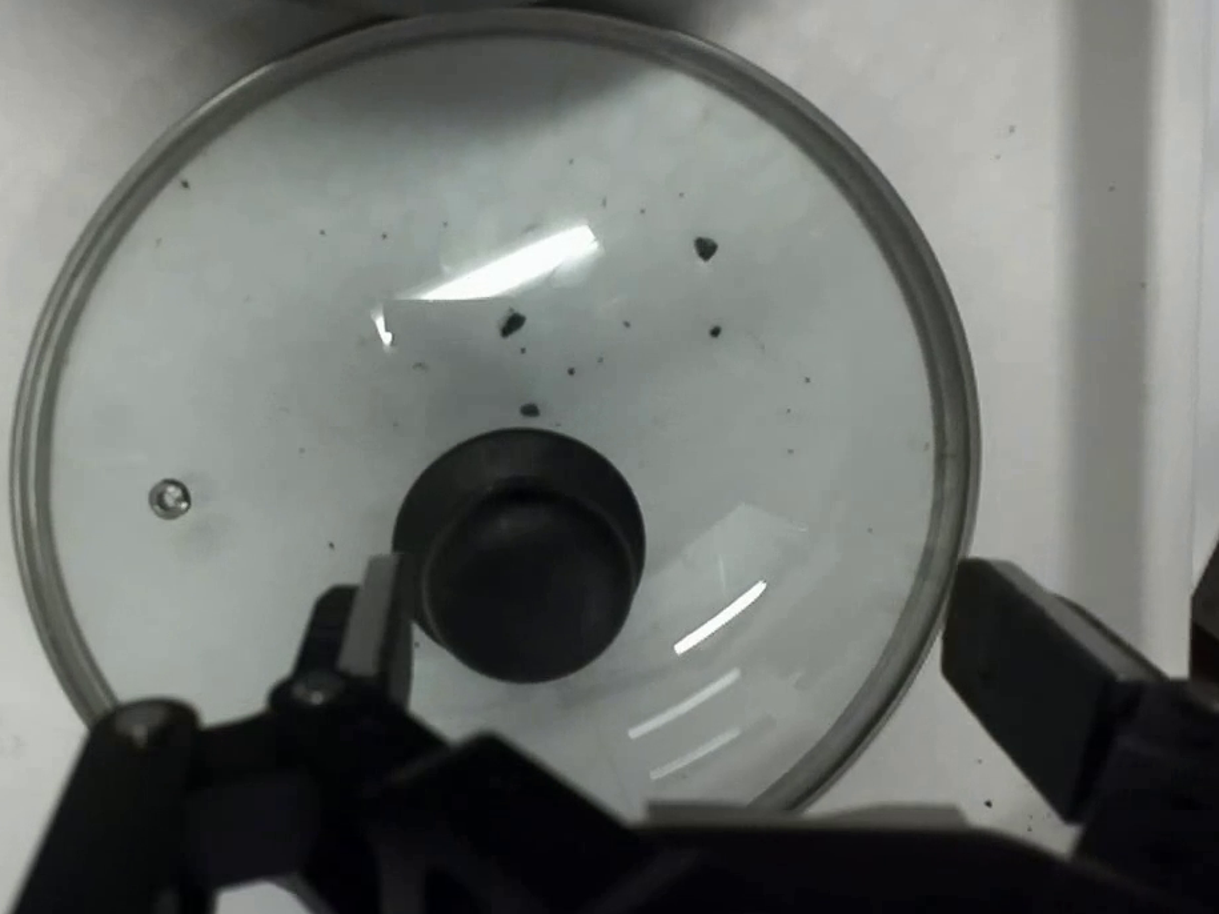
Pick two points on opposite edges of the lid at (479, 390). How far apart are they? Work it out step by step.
Physical size ≈ 25.3 cm
Edge pixels: (45, 311), (974, 480)
Apparent size = sqrt((974 - 45)^2 + (480 - 311)^2) = 944 px
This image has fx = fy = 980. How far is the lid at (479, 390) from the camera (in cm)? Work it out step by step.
Depth = focal length * physical size / apparent size = 980 * 25.3 / 944 = 26.3 cm
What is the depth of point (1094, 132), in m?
0.246
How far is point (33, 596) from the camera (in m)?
0.259
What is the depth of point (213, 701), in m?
0.279
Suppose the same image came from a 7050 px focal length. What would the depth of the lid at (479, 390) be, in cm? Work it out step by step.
Depth = focal length * physical size / apparent size = 7050 * 25.3 / 944 = 188.9 cm
